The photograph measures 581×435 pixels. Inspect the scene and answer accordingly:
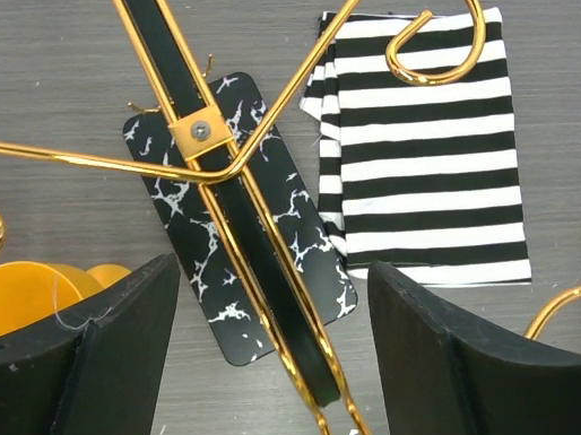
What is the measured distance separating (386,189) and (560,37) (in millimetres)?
269

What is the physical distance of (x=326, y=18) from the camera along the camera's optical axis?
18.10 inches

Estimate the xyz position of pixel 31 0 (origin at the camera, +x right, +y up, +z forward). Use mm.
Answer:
(-270, 226, 448)

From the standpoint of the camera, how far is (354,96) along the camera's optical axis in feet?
1.49

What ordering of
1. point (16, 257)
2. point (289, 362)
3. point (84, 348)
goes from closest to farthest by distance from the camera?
point (84, 348)
point (289, 362)
point (16, 257)

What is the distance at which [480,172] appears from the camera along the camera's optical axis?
46.2 centimetres

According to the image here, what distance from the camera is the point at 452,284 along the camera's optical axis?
448 millimetres

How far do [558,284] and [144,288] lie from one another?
1.569ft

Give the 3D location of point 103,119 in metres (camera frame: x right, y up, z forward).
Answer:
(-0.190, 0.100, 0.442)

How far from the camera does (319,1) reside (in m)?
0.47

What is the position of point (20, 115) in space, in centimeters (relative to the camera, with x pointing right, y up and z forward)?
(-27.2, 10.3, 43.6)

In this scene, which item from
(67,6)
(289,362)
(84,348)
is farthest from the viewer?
(67,6)

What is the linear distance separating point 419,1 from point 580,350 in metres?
0.41

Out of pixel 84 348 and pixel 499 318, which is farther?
pixel 499 318

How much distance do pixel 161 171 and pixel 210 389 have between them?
12.70 inches

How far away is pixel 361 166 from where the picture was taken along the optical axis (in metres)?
0.45

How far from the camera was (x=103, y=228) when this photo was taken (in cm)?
43.2

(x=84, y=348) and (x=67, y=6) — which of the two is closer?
(x=84, y=348)

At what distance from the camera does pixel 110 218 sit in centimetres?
43.4

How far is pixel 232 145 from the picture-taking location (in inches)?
6.56

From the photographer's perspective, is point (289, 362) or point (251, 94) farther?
point (251, 94)

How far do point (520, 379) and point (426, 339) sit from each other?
1.37 inches

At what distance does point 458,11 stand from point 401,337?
0.48 metres
